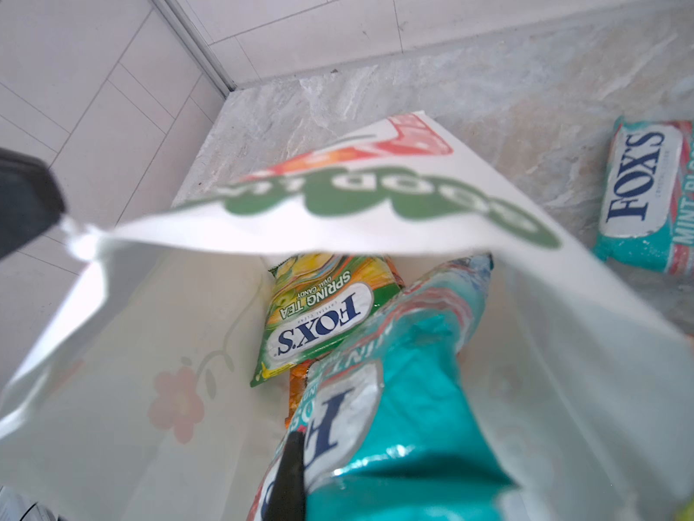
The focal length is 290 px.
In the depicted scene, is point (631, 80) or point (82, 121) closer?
point (631, 80)

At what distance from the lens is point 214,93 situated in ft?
2.126

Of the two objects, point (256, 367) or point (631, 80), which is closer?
point (256, 367)

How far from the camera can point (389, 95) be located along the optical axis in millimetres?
434

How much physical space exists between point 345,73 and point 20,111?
500mm

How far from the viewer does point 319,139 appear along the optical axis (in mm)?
453

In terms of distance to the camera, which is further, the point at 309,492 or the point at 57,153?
the point at 57,153

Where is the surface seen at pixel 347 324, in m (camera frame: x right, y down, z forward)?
(-0.001, 0.045, 0.218)

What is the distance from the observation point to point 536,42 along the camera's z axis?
0.379 m

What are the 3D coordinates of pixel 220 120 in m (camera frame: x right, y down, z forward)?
(-0.267, -0.271, 0.596)

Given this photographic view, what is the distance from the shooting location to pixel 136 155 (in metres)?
0.536

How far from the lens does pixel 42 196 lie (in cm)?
6.7

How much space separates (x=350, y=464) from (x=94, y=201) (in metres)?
0.646

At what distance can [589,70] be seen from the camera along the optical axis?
13.41 inches

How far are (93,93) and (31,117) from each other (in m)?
0.099

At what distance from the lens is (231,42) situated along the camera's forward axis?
0.567 meters

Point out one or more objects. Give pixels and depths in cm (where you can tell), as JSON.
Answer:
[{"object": "Spring Tea packet", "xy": [320, 311], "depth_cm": 23.0}, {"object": "gripped teal packet", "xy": [416, 384]}]

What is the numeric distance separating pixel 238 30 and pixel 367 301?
574 millimetres
